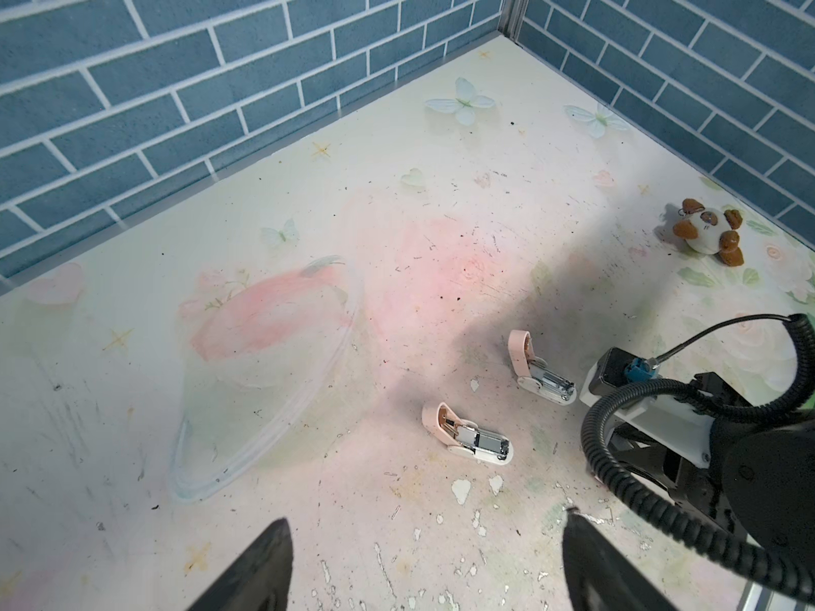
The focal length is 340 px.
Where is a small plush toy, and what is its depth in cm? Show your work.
Location: (708, 225)
Endpoints: (704, 253), (721, 211)
Size in the image = sqrt((721 - 704)^2 + (253 - 211)^2) = 45 px
Real size ≈ 5.9 cm
Depth = focal length * real size / size in the image = 340 * 5.9 / 45 = 44.6 cm
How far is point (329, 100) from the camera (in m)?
0.53
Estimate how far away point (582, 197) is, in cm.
51.1
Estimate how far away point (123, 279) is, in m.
0.38
